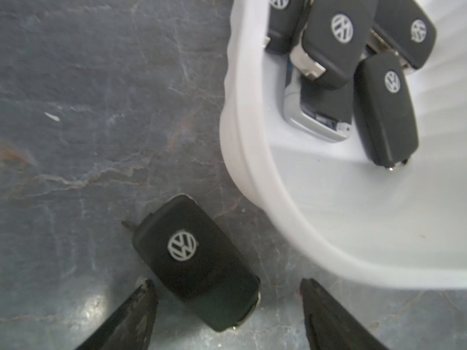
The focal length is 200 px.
- If the gripper moves right in the camera's view, relative to the silver-edged key @ (313,120) is it heading away from it or toward it?
- Toward it.
- Going left to right through the image, is the car key @ (192,260) the first of the car key @ (192,260) and the silver-edged key @ (313,120) you would count?
- Yes.
